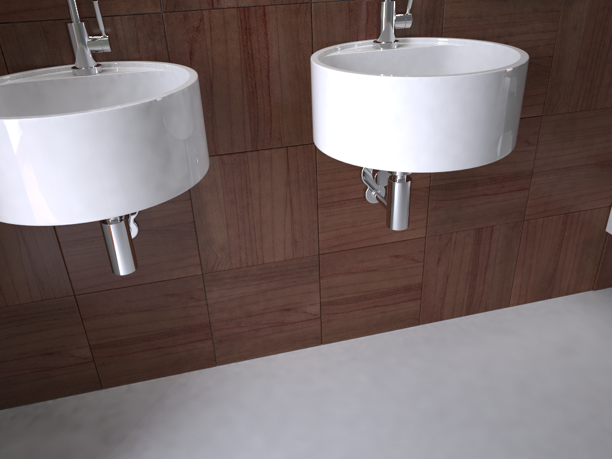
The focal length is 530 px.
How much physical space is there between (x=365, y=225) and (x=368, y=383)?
0.43 m

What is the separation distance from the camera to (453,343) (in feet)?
5.19

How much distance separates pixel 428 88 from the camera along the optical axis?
0.87 meters

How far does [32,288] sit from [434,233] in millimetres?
1062

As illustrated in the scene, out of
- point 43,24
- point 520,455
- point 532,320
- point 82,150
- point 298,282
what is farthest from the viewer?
point 532,320

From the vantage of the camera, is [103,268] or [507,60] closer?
[507,60]

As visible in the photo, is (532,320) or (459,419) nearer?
(459,419)

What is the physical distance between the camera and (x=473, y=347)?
1.56 meters

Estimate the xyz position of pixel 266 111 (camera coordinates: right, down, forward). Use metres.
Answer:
(-0.09, -0.27, 1.23)

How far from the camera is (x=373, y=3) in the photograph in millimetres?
1178

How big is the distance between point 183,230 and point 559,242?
1142 mm

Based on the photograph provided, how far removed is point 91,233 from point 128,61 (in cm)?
42

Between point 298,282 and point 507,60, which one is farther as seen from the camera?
point 298,282

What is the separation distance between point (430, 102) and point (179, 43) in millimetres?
559

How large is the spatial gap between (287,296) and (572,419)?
30.9 inches

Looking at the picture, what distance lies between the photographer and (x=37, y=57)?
106 cm

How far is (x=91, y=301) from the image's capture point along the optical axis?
1.34 m

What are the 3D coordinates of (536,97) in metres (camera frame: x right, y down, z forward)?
(0.61, -0.35, 1.39)

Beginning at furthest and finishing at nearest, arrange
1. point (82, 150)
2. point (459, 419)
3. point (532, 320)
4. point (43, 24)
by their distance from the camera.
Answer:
point (532, 320) > point (459, 419) > point (43, 24) > point (82, 150)

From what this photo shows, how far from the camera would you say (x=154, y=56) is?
112 centimetres

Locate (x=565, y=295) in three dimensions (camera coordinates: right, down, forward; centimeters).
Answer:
(86, 22, 176)

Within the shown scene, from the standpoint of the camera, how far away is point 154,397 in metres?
1.44

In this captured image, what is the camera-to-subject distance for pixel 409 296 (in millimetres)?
1594
